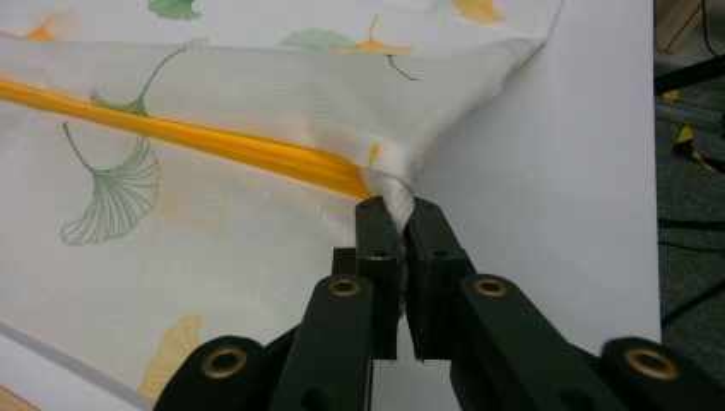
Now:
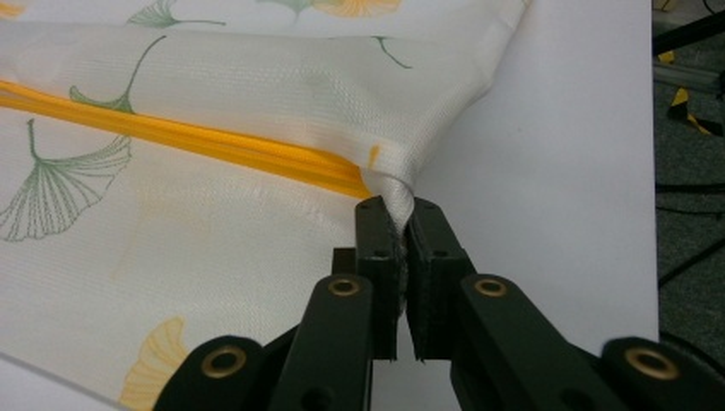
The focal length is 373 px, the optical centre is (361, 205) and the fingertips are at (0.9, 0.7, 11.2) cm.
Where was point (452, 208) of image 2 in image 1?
[463, 231]
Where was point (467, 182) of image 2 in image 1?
[479, 212]
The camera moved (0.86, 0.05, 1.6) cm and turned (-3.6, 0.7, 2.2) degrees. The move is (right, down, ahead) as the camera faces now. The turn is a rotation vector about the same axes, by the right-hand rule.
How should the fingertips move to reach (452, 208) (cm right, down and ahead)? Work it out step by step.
Match in image 1: (463, 231)
Lens distortion: small
Without the rotation = (463, 231) rotated by (3.6, -0.7, -2.2) degrees = (458, 204)
Shift in x = 458 - 452 = 6 px, too small to triangulate
Depth ~ 16.0 cm
Right of the camera = (x - centre x) * depth / focal length = (452 - 361) * 16.0 / 373 = 3.9 cm
Down from the camera = (y - centre y) * depth / focal length = (208 - 205) * 16.0 / 373 = 0.1 cm
Offset = (right, down, depth) - fingertips = (3.9, 0.1, 16.0) - (0.9, 0.7, 11.2) = (3.0, -0.6, 4.8) cm
Between the fingers? no
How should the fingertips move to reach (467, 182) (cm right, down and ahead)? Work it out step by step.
Match in image 1: (479, 212)
Lens distortion: small
Without the rotation = (479, 212) rotated by (3.6, -0.7, -2.2) degrees = (474, 184)
Shift in x = 474 - 467 = 7 px, too small to triangulate
Depth ~ 16.7 cm
Right of the camera = (x - centre x) * depth / focal length = (467 - 361) * 16.7 / 373 = 4.7 cm
Down from the camera = (y - centre y) * depth / focal length = (182 - 205) * 16.7 / 373 = -1.0 cm
Offset = (right, down, depth) - fingertips = (4.7, -1.0, 16.7) - (0.9, 0.7, 11.2) = (3.8, -1.7, 5.5) cm
Between the fingers? no
